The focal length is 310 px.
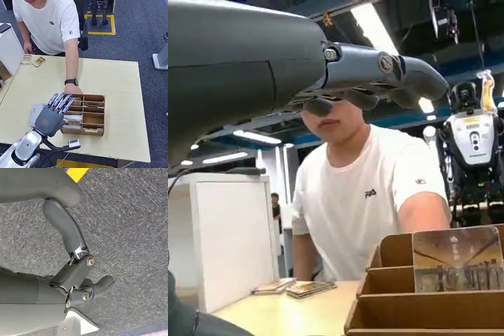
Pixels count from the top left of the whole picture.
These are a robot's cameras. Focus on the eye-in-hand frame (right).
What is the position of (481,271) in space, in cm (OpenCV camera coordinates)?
(8.6, 6.2, 17.2)

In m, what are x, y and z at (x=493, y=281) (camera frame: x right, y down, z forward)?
(0.091, 0.066, 0.167)

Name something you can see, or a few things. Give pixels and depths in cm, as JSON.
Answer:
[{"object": "box", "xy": [488, 308], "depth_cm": 15.0}]

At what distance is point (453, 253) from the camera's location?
0.181 metres

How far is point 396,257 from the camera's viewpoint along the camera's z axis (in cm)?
24.4

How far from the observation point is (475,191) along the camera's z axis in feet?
6.714

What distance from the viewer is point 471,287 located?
17.1 cm

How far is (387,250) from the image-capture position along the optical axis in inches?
9.71

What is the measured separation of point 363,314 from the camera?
17.9 cm

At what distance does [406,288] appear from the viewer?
20.0 centimetres

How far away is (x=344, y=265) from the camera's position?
771 millimetres
